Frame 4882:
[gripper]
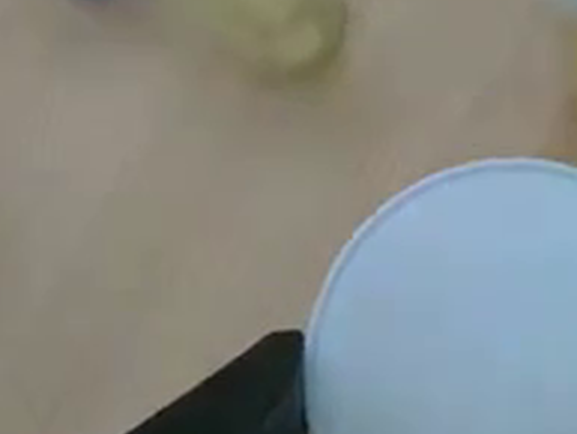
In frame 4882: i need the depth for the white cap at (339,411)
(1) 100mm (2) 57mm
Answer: 1
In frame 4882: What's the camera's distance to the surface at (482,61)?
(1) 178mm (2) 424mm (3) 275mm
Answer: 1
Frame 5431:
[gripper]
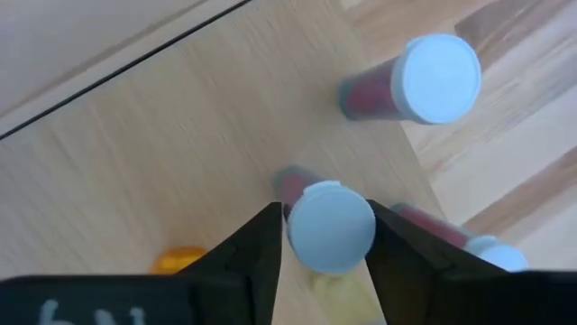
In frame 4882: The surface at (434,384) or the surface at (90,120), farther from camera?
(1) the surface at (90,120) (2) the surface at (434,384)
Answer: 1
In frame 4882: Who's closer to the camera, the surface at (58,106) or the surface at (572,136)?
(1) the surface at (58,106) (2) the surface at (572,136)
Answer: 2
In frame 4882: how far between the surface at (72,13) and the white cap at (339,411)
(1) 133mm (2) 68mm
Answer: 1
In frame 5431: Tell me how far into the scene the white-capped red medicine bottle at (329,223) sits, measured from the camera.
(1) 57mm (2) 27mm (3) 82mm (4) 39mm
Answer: 3
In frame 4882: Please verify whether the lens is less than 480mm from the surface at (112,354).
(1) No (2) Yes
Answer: 2
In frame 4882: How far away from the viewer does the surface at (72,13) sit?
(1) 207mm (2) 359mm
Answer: 1
